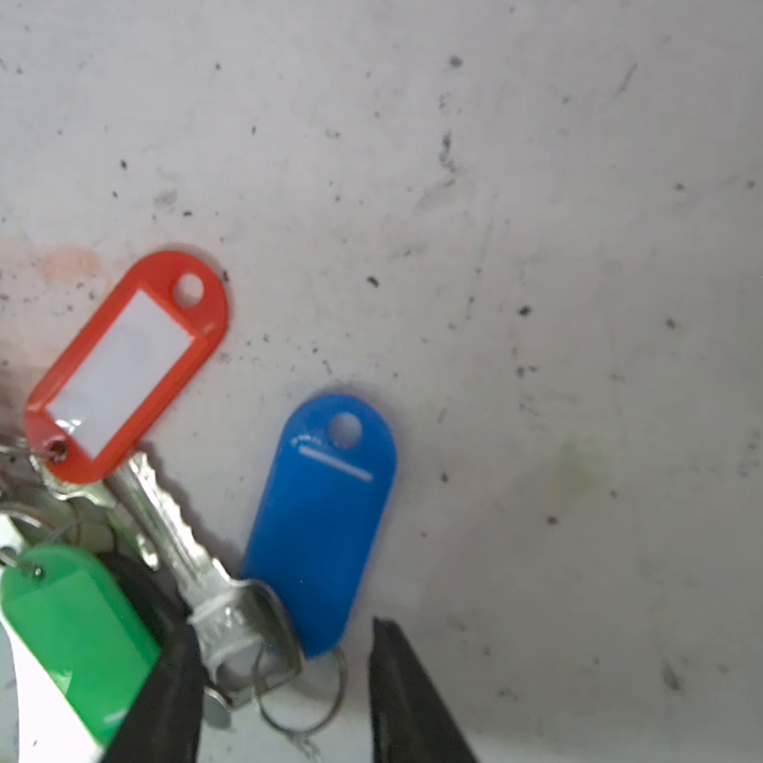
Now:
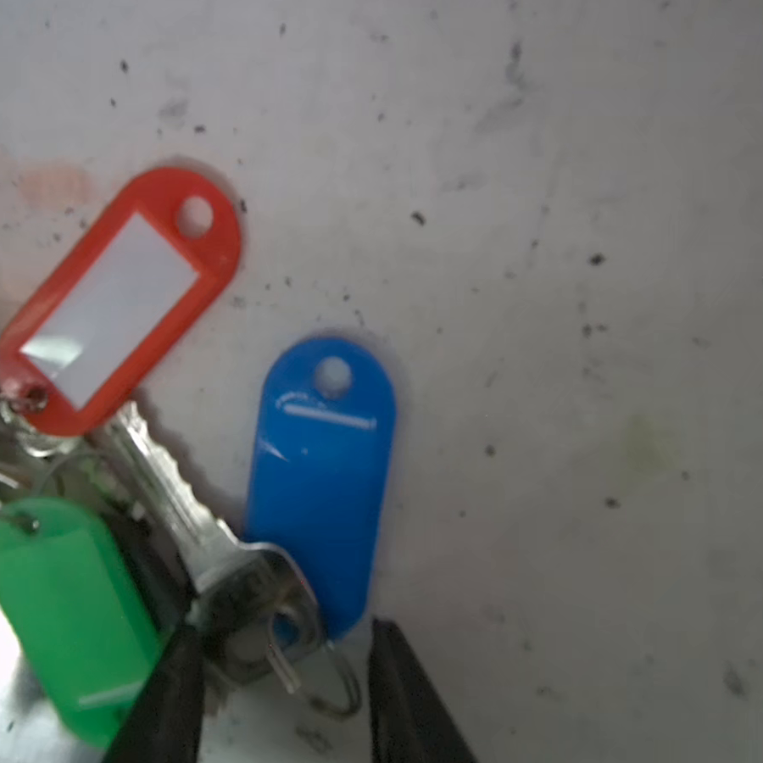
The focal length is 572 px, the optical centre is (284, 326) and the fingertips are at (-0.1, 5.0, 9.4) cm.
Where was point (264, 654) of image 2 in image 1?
[250, 680]
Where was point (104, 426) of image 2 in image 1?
[117, 472]
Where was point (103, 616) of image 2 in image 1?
[112, 644]
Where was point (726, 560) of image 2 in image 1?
[655, 568]
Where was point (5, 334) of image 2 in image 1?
[32, 397]
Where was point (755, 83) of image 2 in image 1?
[645, 161]
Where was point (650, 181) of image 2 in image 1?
[564, 243]
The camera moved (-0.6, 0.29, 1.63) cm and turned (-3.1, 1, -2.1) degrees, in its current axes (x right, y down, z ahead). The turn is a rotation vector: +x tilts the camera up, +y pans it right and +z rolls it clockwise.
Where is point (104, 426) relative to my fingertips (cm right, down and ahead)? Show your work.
Match in image 1: (117, 472)
Lens distortion: small
Corrected for the turn = (117, 472) rotated by (3.1, -1, 2.1) degrees = (104, 434)
Disparity in y = 434 - 426 = 8 px, too small to triangulate
Depth by eye ≈ 10.0 cm
Right of the camera = (x - centre x) * depth / focal length = (104 - 284) * 10.0 / 572 = -3.1 cm
Down from the camera = (y - centre y) * depth / focal length = (426 - 326) * 10.0 / 572 = 1.7 cm
Offset = (right, down, depth) - fingertips = (-3.1, 1.7, 10.0) - (-0.1, 5.0, 9.4) = (-3.0, -3.3, 0.6) cm
Is that point where the fingertips would close? no
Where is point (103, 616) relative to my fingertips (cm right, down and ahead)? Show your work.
Match in image 1: (112, 644)
Lens distortion: small, but non-square pixels can throw off triangulation
Depth by eye ≈ 9.3 cm
Right of the camera ≈ -2.9 cm
Down from the camera ≈ 4.4 cm
Offset = (right, down, depth) - fingertips = (-2.9, 4.4, 9.3) - (-0.1, 5.0, 9.4) = (-2.8, -0.6, -0.1) cm
Is that point where the fingertips would close? maybe
